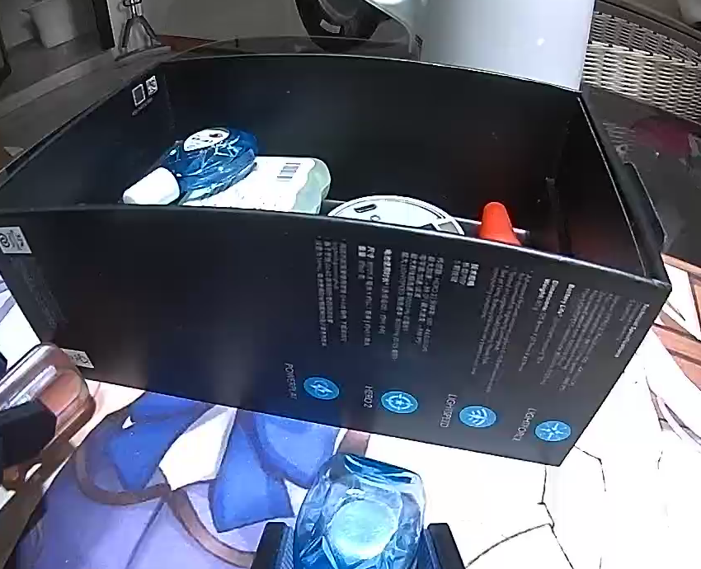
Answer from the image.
I'm checking: the open black box near 332,331 further than 0.3m from the camera? Return a boolean. -> False
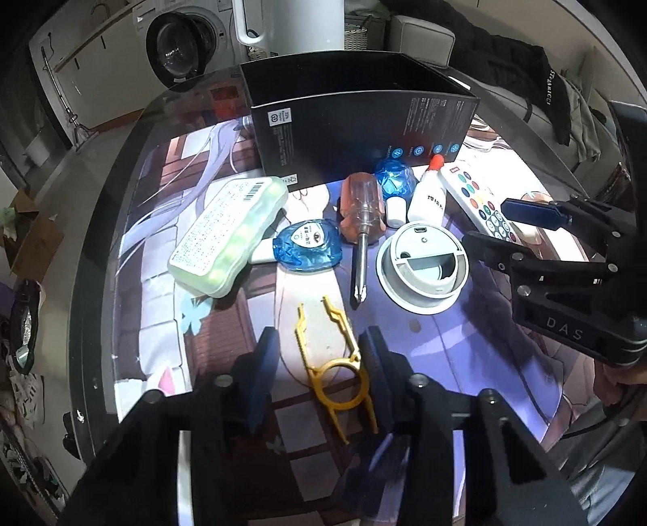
I'm checking: the pale green case near 231,233 further than 0.06m from the camera? Return a boolean. -> True
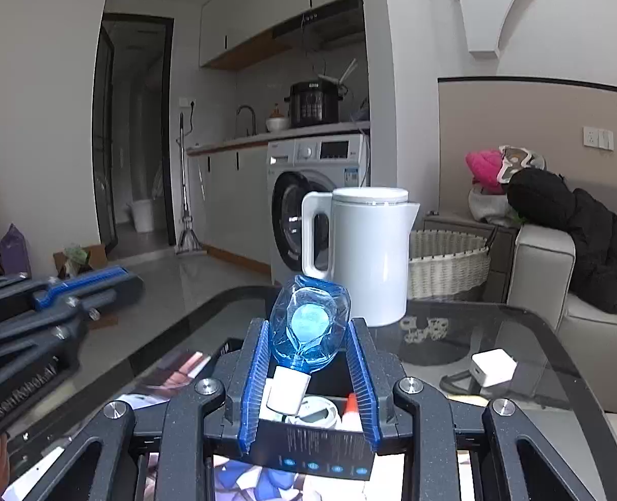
I'm checking: the white kettle near 364,254 further than 0.22m from the camera? Return a boolean. -> True
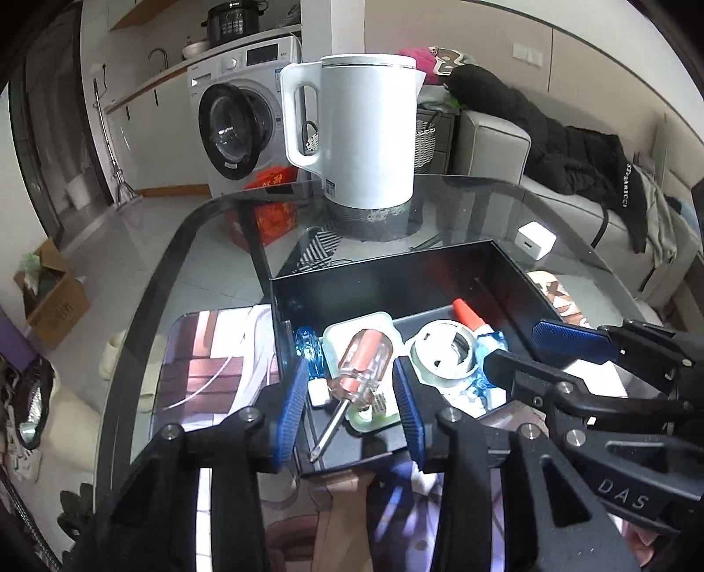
I'm checking: the grey sofa near 493,145 further than 1m from the camera? Return a boolean. -> False
